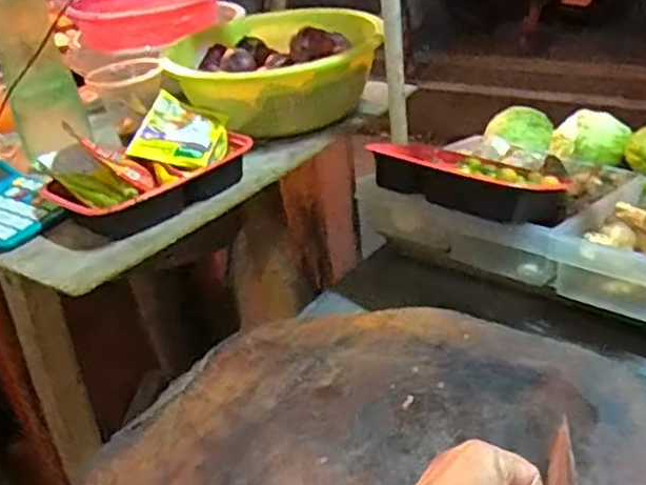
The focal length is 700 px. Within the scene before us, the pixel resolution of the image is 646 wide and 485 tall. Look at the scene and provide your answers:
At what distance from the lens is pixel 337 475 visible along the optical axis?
19.91 inches

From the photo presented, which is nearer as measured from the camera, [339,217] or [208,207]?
[208,207]

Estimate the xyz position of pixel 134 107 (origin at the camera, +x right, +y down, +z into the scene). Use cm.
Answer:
(-23.3, -16.6, 87.5)

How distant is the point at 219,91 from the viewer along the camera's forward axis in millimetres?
886

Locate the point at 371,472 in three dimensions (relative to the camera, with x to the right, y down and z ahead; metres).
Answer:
(0.035, 0.166, 0.503)

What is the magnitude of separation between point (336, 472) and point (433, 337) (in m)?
0.172

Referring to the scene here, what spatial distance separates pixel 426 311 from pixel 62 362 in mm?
533

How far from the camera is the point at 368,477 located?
1.643 feet

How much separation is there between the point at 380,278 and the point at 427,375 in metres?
0.346

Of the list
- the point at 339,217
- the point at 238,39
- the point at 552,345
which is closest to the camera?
the point at 552,345

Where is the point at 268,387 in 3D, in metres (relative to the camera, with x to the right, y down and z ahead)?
(-0.045, 0.120, 0.581)

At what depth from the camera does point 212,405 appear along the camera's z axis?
563mm

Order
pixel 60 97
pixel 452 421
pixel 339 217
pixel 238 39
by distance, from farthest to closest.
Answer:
1. pixel 339 217
2. pixel 238 39
3. pixel 60 97
4. pixel 452 421

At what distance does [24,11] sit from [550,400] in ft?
2.489

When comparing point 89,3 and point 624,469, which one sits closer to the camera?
point 624,469

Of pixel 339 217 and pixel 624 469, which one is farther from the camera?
pixel 339 217

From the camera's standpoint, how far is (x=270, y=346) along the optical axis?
2.051 ft

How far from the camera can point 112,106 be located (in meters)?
0.887

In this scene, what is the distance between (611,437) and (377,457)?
0.560 feet

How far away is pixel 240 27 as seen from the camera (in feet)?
3.406

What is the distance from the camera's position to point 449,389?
561mm

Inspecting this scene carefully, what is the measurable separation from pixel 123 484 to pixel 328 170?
1274mm

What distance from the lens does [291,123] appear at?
0.888m
